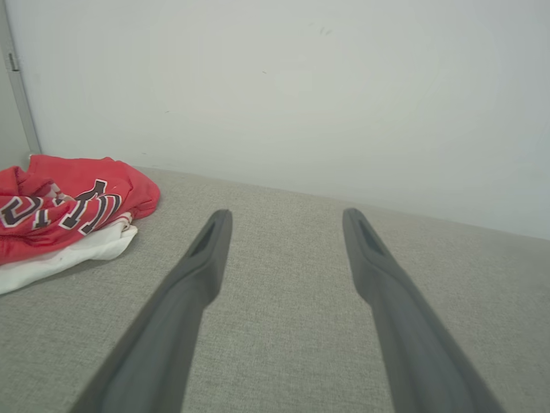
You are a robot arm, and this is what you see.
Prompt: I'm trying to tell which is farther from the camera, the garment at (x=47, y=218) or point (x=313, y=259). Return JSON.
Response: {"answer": "point (x=313, y=259)"}

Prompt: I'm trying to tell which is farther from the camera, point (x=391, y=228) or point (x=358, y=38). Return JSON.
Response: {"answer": "point (x=358, y=38)"}

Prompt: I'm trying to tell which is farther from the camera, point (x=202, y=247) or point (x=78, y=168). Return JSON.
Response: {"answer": "point (x=78, y=168)"}

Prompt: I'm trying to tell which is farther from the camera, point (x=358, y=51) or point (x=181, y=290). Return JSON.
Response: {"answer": "point (x=358, y=51)"}

